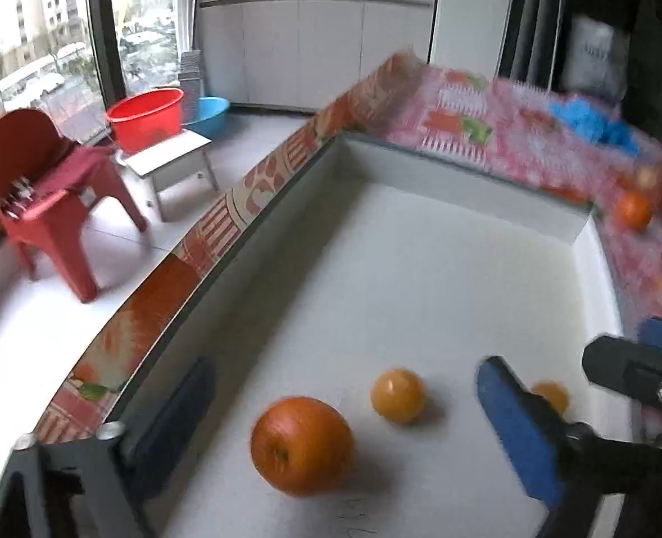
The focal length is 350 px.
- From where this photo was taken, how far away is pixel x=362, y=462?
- 0.129m from the camera.
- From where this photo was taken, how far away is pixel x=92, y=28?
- 0.962m from the camera.
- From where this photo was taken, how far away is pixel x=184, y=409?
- 0.087m from the camera.
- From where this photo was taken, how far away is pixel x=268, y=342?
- 0.169m from the camera.
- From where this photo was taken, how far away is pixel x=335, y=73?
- 1.408m from the camera.
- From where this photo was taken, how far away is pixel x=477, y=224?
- 0.241m from the camera.
